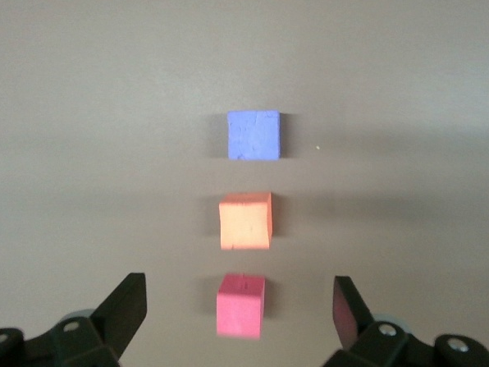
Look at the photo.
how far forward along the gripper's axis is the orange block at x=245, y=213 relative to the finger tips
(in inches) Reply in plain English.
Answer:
Along the gripper's pointing direction, the orange block at x=245, y=213 lies ahead of the fingertips by 9.3 in.
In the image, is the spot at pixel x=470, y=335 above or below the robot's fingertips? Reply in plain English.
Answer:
In the image, the spot at pixel x=470, y=335 is below the robot's fingertips.
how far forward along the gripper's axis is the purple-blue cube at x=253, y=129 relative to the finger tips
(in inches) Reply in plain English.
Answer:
Along the gripper's pointing direction, the purple-blue cube at x=253, y=129 lies ahead of the fingertips by 8.9 in.
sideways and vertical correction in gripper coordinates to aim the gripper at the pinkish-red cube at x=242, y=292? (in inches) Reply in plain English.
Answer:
The in-plane displacement from the gripper axis to the pinkish-red cube at x=242, y=292 amounts to 0.6 in to the left and 4.9 in down.
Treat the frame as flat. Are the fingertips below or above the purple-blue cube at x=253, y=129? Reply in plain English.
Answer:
In the frame, the fingertips are below the purple-blue cube at x=253, y=129.
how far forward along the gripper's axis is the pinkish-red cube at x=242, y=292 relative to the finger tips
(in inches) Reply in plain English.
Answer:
Along the gripper's pointing direction, the pinkish-red cube at x=242, y=292 lies ahead of the fingertips by 10.2 in.
